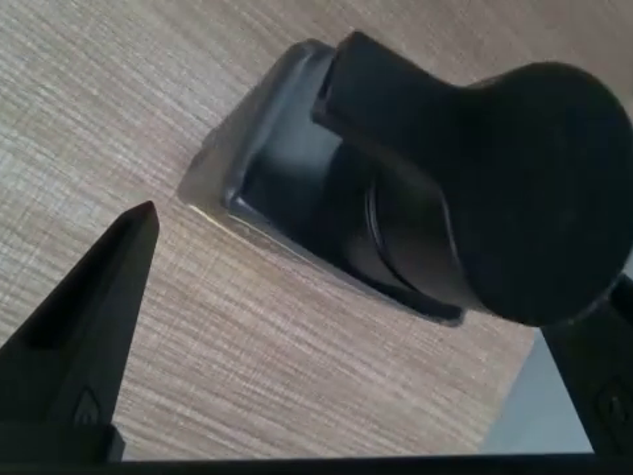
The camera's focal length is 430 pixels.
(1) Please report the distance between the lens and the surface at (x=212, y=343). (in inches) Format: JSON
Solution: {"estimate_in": 7.6}
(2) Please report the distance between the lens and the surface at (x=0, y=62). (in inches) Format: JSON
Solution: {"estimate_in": 5.8}
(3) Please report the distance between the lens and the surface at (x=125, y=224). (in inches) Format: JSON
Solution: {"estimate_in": 4.1}
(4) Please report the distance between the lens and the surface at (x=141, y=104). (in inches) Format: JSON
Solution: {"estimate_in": 6.7}
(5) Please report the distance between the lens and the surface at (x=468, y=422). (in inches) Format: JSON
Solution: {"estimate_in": 9.4}
